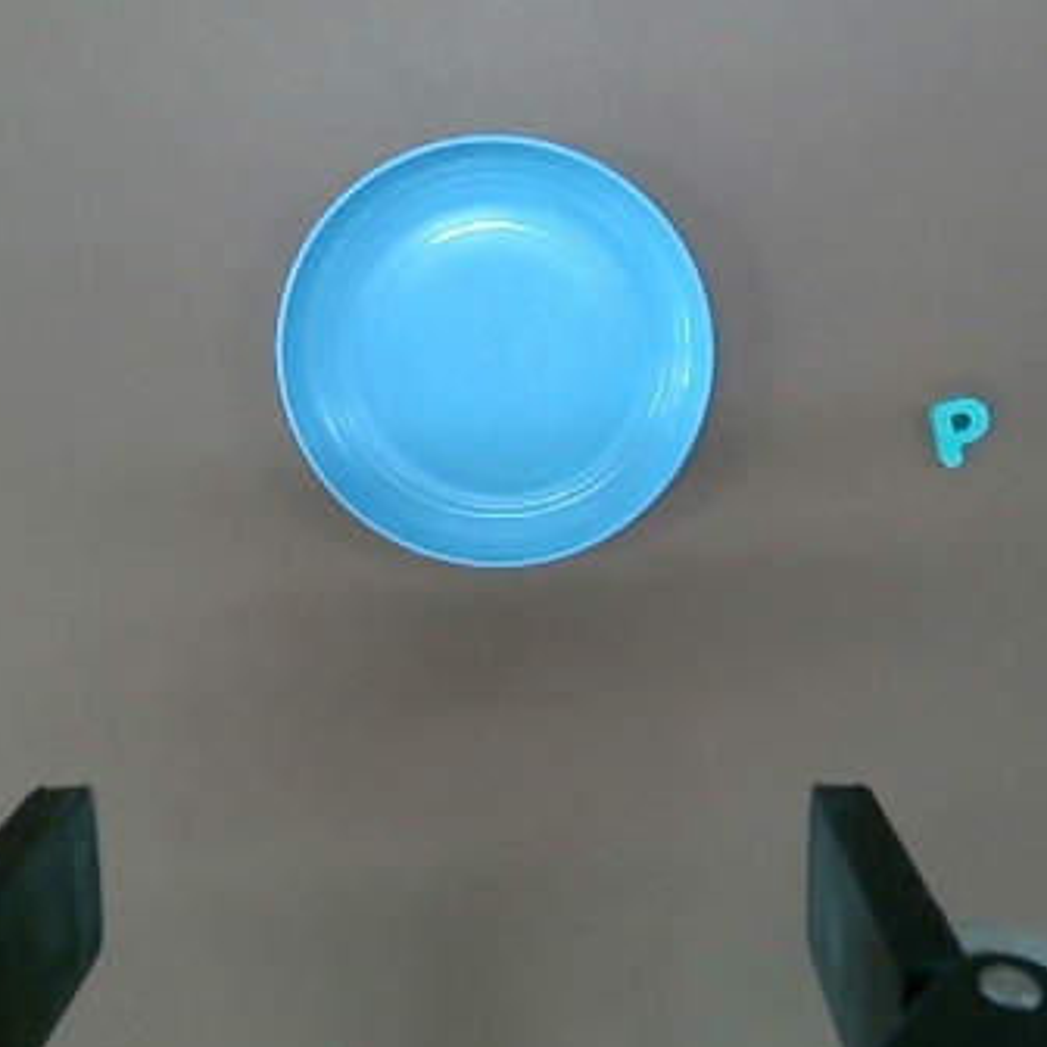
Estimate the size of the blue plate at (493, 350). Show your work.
Actual span ≈ 19.7 cm
Edges: (278, 352), (712, 352)
Apparent span = 712 - 278 = 434 px
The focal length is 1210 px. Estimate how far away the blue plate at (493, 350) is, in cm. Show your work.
Depth = focal length * actual span / apparent span = 1210 * 19.7 / 434 = 54.9 cm
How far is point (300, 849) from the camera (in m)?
0.608
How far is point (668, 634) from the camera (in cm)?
59.0
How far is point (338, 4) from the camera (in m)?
0.550
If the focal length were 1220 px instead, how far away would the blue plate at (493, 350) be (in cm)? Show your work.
Depth = focal length * actual span / apparent span = 1220 * 19.7 / 434 = 55.4 cm
